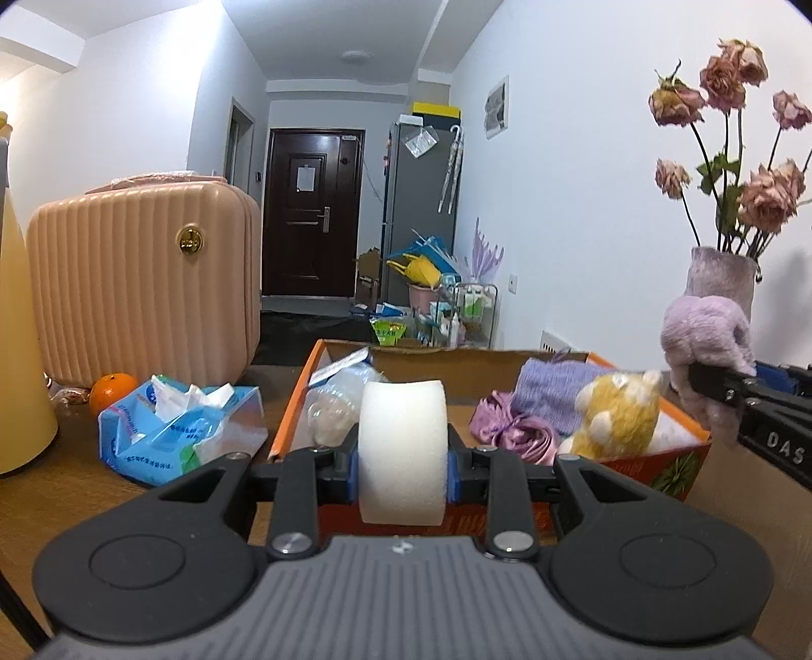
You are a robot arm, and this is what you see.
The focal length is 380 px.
Prompt: Does the white foam sponge have a width smaller than 5 centimeters? True or false?
Response: true

Prompt: From the camera's view, compared with the purple knit cloth at pixel column 553, row 391, is the pink suitcase at pixel column 142, row 279 right or left?
Response: left

Prompt: Left or right: which way does the purple knit cloth at pixel column 553, row 391 travel to reach the blue tissue pack in this shot?
Response: left

Prompt: Seen in the photo, is the pink satin pouch positioned left or right of the pink suitcase at pixel column 142, row 279?
Response: right

